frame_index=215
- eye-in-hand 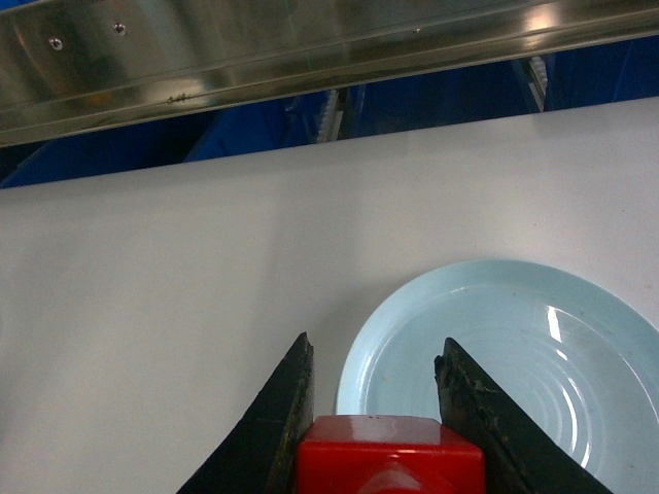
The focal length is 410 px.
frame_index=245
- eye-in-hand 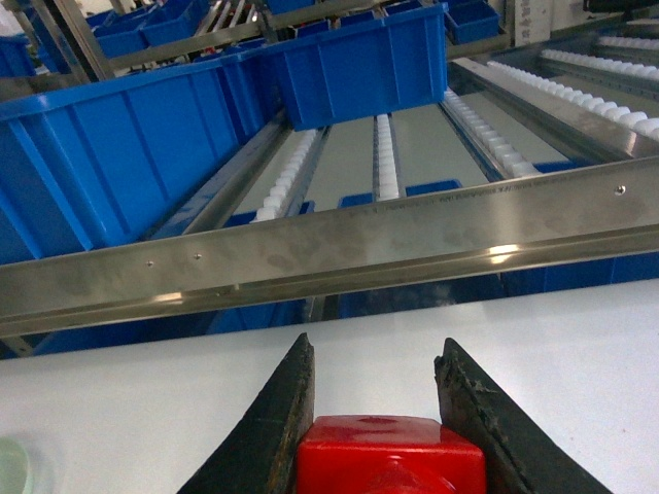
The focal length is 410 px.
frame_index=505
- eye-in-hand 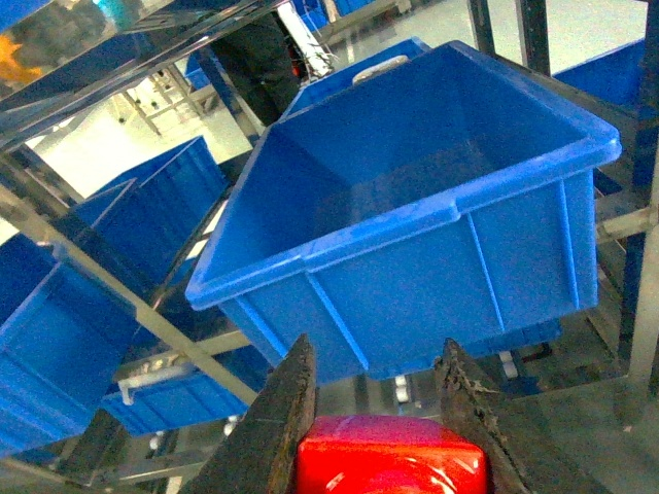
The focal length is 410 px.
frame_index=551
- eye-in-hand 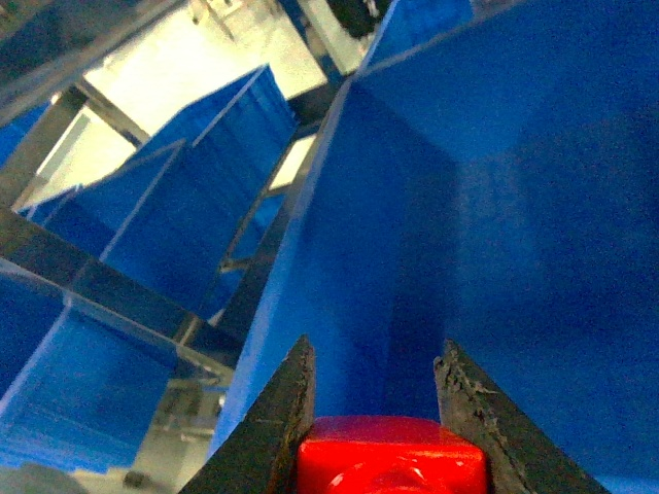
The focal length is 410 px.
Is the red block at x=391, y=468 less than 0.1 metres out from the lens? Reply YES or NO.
YES
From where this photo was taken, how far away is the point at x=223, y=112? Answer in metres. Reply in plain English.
0.82 metres or so.
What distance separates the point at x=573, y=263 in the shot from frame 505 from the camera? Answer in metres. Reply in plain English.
Maybe 0.33 metres.
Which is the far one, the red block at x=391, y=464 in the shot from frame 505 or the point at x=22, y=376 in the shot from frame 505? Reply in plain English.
The point at x=22, y=376 in the shot from frame 505 lies farther out.
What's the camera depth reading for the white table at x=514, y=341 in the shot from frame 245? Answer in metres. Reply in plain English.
Somewhere near 0.45 metres.
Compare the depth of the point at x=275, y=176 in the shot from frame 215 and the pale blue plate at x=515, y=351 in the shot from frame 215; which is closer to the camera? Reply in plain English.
The pale blue plate at x=515, y=351 in the shot from frame 215, by the look of it.
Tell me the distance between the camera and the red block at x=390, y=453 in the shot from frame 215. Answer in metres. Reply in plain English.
That's 0.07 metres.
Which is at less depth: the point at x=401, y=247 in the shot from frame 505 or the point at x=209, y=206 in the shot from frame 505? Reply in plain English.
I'd say the point at x=401, y=247 in the shot from frame 505.
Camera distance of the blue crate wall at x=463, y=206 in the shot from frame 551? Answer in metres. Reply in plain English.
About 0.52 metres.
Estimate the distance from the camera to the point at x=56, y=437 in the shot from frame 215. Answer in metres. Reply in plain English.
Around 0.30 metres.
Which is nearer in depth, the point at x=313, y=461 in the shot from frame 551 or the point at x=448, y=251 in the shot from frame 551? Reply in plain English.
That's the point at x=313, y=461 in the shot from frame 551.
